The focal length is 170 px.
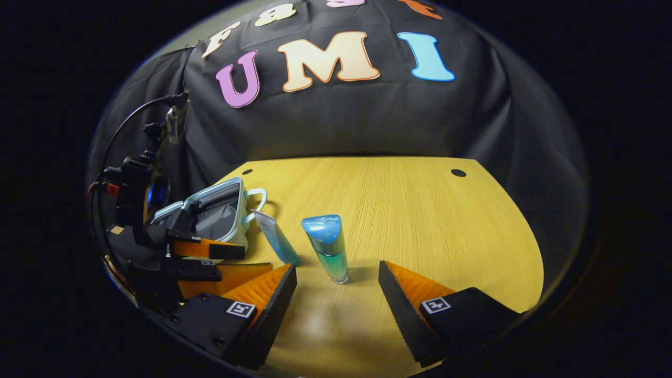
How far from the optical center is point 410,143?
57.3cm

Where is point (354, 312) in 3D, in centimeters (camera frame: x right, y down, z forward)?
(2.5, 18.8, 18.3)

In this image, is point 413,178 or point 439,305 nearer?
point 439,305

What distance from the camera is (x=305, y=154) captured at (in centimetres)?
73.1

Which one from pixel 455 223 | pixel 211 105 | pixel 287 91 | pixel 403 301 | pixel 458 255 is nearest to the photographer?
pixel 403 301

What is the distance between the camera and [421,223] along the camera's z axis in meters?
0.31

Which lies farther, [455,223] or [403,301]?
[455,223]

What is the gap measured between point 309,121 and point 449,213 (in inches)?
23.78

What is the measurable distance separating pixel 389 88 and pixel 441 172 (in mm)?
375

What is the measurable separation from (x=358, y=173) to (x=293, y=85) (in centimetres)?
47.7

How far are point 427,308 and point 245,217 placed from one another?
0.38 m

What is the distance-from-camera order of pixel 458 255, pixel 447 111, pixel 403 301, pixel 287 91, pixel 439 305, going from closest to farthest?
pixel 439 305, pixel 403 301, pixel 458 255, pixel 447 111, pixel 287 91

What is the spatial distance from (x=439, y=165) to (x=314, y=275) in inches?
21.74

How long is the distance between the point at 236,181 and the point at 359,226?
411 mm

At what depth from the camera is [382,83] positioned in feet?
1.50

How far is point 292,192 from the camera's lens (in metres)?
0.50

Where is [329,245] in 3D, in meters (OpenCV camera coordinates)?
(-0.006, 0.055, 0.155)

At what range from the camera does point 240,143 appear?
2.517ft

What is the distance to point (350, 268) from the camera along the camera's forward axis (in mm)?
255

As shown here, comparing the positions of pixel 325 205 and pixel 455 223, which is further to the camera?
pixel 325 205

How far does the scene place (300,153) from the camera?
28.84 inches

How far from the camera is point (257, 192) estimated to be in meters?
0.42

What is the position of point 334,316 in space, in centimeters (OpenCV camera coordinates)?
(-0.3, 19.6, 18.0)
